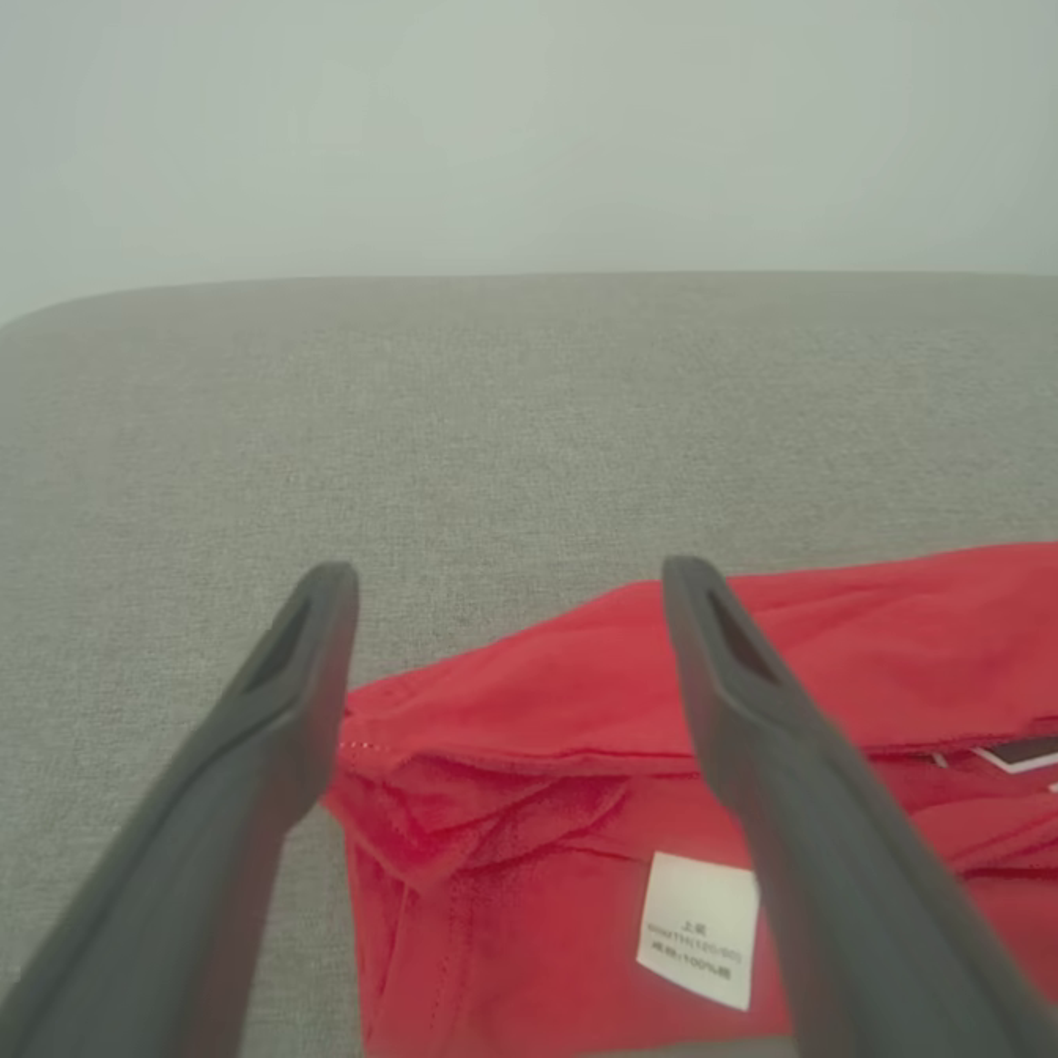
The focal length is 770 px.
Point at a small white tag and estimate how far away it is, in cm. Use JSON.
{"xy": [695, 945], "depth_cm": 17.4}
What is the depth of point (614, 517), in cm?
29.2
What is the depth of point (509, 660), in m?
0.197
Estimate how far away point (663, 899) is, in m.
0.181
